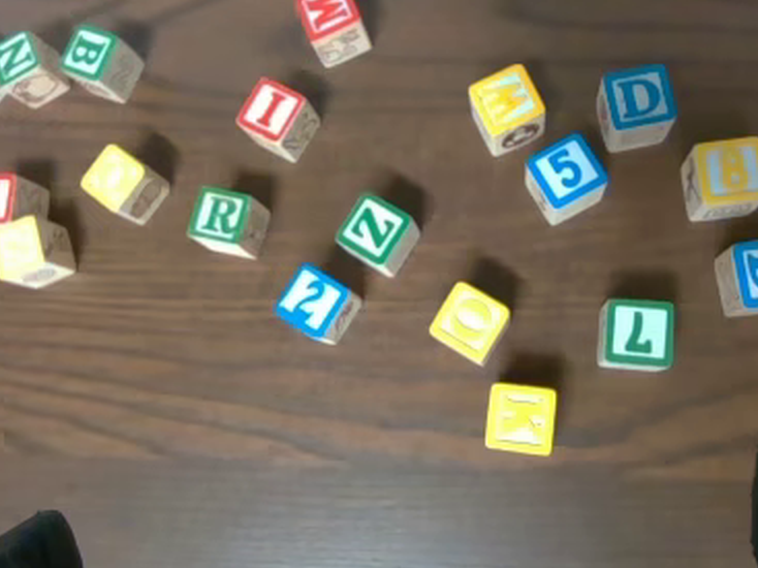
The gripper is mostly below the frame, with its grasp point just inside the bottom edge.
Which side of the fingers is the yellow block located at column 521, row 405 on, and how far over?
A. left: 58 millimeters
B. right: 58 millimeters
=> B
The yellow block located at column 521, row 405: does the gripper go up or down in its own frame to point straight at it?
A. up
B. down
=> B
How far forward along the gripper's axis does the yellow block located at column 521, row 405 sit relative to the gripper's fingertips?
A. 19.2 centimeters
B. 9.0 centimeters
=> A
